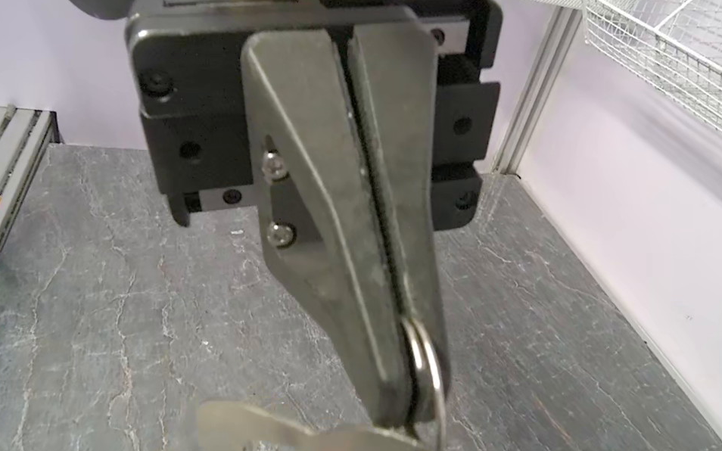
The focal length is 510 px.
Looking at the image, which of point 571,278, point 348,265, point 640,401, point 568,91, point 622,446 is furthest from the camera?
point 568,91

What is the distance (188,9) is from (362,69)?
0.152 feet

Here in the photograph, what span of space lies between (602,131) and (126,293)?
65.4 cm

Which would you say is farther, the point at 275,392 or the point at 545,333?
the point at 545,333

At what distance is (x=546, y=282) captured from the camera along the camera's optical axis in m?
0.664

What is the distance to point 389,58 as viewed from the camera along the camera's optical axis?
11.9 centimetres

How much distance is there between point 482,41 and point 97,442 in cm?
38.8

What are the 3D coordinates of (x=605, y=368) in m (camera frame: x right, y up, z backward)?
(0.272, -0.149, -0.565)

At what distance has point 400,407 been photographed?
0.291 feet

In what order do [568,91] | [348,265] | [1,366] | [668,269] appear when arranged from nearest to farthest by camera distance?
1. [348,265]
2. [1,366]
3. [668,269]
4. [568,91]

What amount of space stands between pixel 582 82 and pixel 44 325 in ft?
2.485

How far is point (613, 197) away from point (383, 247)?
0.705 metres

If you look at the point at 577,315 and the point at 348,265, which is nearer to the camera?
the point at 348,265

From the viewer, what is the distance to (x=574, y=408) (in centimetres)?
51.1

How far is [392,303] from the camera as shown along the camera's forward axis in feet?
0.305

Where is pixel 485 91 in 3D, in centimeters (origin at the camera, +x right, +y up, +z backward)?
(3.7, 3.7, -15.2)

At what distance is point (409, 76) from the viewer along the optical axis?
0.118m

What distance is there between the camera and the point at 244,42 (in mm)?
120

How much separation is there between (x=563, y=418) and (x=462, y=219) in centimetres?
41.0

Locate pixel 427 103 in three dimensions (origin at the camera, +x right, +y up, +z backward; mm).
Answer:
(15, 26, -116)

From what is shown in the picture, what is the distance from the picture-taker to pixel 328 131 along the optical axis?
0.108 m

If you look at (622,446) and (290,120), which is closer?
(290,120)

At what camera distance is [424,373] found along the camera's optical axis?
8.9 cm
